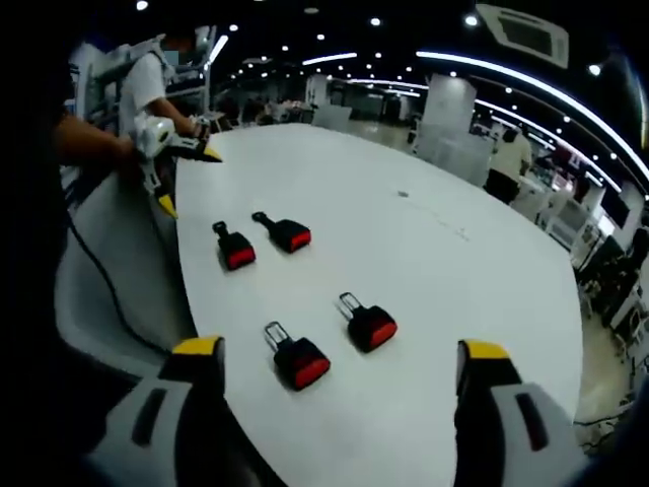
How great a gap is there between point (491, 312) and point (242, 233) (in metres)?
0.491

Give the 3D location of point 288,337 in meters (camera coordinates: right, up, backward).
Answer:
(-0.052, -0.107, -0.241)

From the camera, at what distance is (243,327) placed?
0.805 feet

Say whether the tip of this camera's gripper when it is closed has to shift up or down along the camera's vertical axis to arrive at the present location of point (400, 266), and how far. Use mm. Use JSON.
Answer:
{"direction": "up", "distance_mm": 30}

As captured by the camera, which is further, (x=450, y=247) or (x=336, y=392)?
(x=450, y=247)

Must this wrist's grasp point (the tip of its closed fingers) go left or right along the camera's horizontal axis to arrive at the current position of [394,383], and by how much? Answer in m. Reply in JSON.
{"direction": "right", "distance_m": 0.070}

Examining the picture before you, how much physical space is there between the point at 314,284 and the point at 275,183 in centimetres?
39.3

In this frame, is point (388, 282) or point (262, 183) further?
point (262, 183)

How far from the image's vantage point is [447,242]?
17.48 inches

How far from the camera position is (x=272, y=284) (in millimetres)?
307

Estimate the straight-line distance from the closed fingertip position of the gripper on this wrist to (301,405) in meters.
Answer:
0.123

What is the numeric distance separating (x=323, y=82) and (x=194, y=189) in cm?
629.8

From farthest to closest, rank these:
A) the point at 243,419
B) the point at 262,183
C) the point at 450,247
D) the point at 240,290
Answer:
the point at 262,183, the point at 450,247, the point at 240,290, the point at 243,419

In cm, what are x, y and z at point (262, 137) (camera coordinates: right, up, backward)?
(-43.2, 69.4, -116.2)

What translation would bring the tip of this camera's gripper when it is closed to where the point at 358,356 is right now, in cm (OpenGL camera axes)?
(2.9, -6.8, -10.8)

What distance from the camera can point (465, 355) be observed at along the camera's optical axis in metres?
0.077

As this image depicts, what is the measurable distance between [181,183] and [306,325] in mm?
659

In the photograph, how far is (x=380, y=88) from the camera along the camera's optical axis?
4613 mm

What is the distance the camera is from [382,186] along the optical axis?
2.152 ft

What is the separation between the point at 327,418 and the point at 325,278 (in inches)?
8.03

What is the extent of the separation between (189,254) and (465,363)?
1.360 ft

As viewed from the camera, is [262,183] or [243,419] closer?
[243,419]

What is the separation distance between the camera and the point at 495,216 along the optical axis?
0.636 m

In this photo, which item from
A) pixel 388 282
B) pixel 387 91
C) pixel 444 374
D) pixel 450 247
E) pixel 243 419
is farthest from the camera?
pixel 387 91

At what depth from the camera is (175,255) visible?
0.356 metres

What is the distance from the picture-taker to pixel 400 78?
4285mm

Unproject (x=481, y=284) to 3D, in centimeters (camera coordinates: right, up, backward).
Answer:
(29.8, -7.1, -34.7)
